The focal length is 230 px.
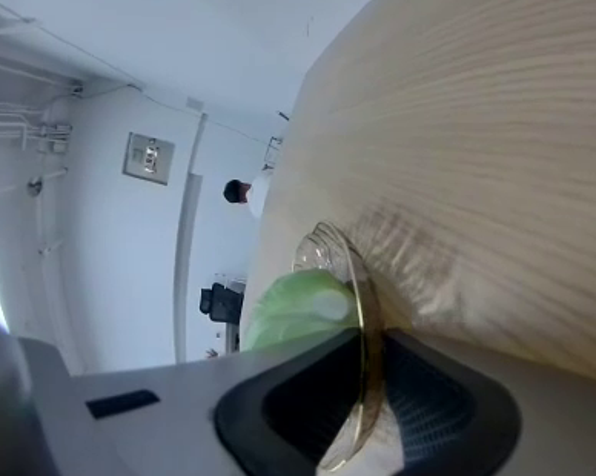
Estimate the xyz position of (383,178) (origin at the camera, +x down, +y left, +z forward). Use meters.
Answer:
(-0.048, -0.068, 0.175)

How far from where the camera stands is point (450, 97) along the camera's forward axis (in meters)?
0.110

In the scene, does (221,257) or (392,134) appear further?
(221,257)

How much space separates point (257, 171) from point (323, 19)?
2587mm

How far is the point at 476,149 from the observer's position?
0.297ft

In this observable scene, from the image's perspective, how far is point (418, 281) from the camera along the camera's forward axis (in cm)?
12.1

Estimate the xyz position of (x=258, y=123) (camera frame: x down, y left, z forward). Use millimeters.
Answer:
(-1264, 485, 2498)

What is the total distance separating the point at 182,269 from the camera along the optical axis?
3131 mm

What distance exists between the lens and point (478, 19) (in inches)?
3.27

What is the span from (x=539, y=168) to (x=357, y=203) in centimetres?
15.9

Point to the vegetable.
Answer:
(288, 306)

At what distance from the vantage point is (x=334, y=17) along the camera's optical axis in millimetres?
339

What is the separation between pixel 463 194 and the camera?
98 millimetres

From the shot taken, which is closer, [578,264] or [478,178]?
[578,264]

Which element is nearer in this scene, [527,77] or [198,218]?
[527,77]

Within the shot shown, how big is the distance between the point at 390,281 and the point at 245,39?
772 millimetres

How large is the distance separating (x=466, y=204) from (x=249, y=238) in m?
3.176

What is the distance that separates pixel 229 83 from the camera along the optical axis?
1157 mm
